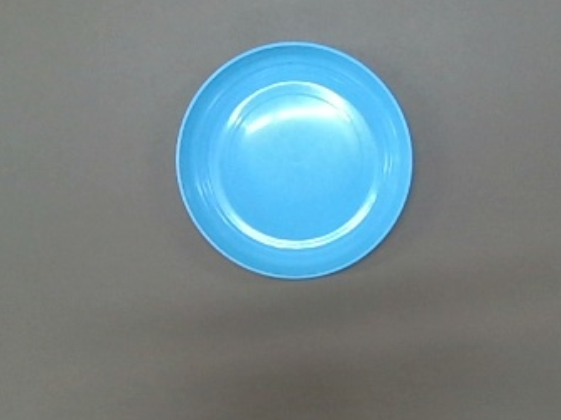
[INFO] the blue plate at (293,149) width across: 20 centimetres
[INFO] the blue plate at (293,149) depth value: 56 centimetres
